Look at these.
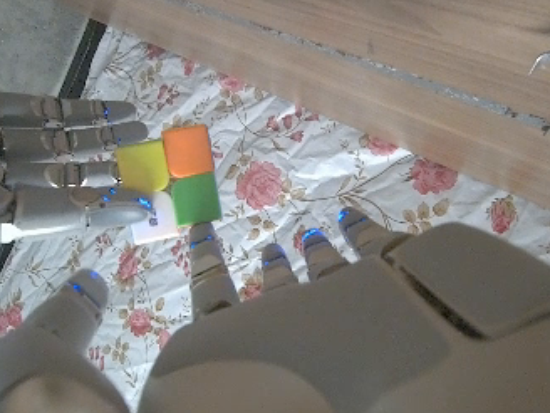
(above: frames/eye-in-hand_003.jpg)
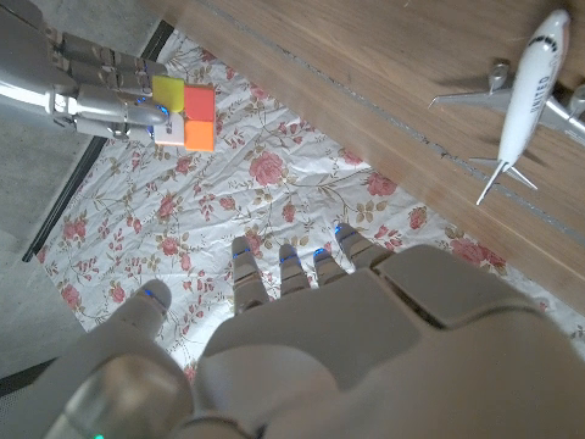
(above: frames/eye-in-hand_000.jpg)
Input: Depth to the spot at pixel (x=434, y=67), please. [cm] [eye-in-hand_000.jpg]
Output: 21.8cm
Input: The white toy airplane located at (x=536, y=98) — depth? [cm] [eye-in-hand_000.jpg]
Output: 15.1cm
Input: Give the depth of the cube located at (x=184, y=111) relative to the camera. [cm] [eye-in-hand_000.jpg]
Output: 22.8cm
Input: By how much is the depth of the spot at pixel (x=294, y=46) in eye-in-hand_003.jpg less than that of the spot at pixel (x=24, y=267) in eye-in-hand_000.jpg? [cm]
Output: 60.6cm
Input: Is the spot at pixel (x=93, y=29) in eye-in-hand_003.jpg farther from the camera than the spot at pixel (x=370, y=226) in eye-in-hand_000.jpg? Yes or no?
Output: yes
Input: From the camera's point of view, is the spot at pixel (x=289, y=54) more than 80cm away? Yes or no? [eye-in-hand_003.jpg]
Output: no
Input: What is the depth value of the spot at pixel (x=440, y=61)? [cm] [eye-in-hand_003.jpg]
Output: 26.2cm
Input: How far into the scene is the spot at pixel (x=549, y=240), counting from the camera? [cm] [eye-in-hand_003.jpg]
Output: 48.3cm
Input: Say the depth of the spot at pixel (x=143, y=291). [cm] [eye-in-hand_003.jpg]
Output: 69.8cm
